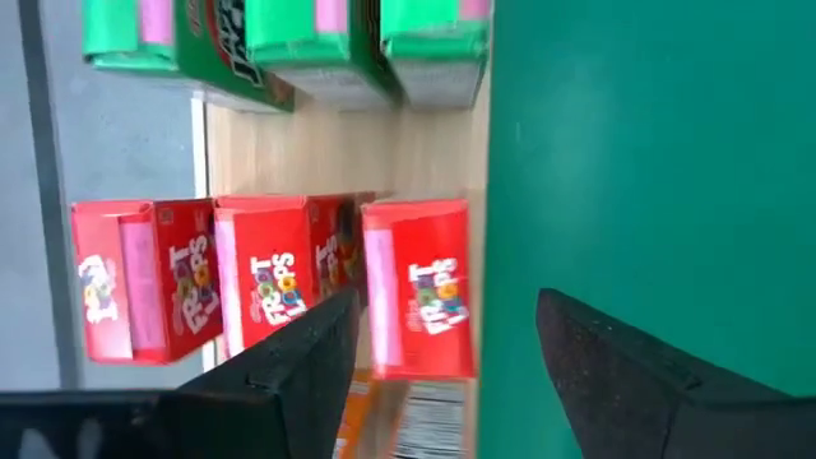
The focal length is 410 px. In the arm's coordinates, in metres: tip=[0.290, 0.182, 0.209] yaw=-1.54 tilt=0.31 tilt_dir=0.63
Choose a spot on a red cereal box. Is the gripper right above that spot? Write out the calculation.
Red cereal box: at (415, 230)
Going straight down, the gripper lands at: (461, 271)
Error right in the image ~ -0.017 m
Error up in the image ~ 0.017 m
Image right, in the arm's axes = (cos(yaw), sin(yaw)) = (cos(-1.54), sin(-1.54)) = (0.031, -1.000)
Image up, in the arm's axes = (-sin(yaw), cos(yaw)) = (1.000, 0.031)
Move = error right * image right + error up * image up = -0.017 * (0.031, -1.000) + 0.017 * (1.000, 0.031) = (0.016, 0.018) m
Target = tip + move = (0.290, 0.182) + (0.016, 0.018) = (0.306, 0.200) m
Distance to move = sqrt(0.016**2 + 0.018**2) = 0.024 m
Lined up (within 0.02 m)? 0.024 >= 0.02, so no
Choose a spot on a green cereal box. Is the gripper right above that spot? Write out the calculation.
Green cereal box: at (435, 31)
Going straight down, the gripper lands at: (461, 271)
Error right in the image ~ -0.009 m
Error up in the image ~ 0.086 m
Image right, in the arm's axes = (cos(yaw), sin(yaw)) = (cos(-1.54), sin(-1.54)) = (0.031, -1.000)
Image up, in the arm's axes = (-sin(yaw), cos(yaw)) = (1.000, 0.031)
Move = error right * image right + error up * image up = -0.009 * (0.031, -1.000) + 0.086 * (1.000, 0.031) = (0.086, 0.012) m
Target = tip + move = (0.290, 0.182) + (0.086, 0.012) = (0.376, 0.194) m
Distance to move = sqrt(0.086**2 + 0.012**2) = 0.087 m
Lined up (within 0.02 m)? 0.087 >= 0.02, so no
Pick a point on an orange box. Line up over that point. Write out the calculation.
Orange box: at (364, 388)
Going straight down, the gripper lands at: (461, 271)
Error right in the image ~ -0.069 m
Error up in the image ~ -0.097 m
Image right, in the arm's axes = (cos(yaw), sin(yaw)) = (cos(-1.54), sin(-1.54)) = (0.031, -1.000)
Image up, in the arm's axes = (-sin(yaw), cos(yaw)) = (1.000, 0.031)
Move = error right * image right + error up * image up = -0.069 * (0.031, -1.000) + (-0.097) * (1.000, 0.031) = (-0.099, 0.066) m
Target = tip + move = (0.290, 0.182) + (-0.099, 0.066) = (0.191, 0.248) m
Distance to move = sqrt((-0.099)**2 + 0.066**2) = 0.119 m
Already lined up (within 0.02 m)? 0.119 >= 0.02, so no
